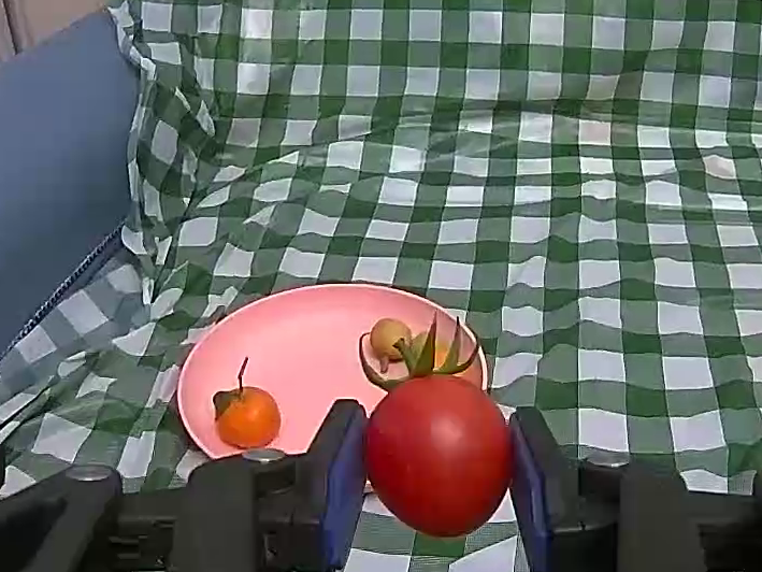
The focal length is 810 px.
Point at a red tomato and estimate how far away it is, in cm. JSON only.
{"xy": [439, 463], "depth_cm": 12.7}
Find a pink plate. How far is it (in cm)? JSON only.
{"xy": [301, 338], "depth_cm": 57.0}
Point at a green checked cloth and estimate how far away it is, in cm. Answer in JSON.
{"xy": [612, 41], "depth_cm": 77.1}
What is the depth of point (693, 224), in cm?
67.8
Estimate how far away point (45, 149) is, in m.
0.583
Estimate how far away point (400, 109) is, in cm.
81.4
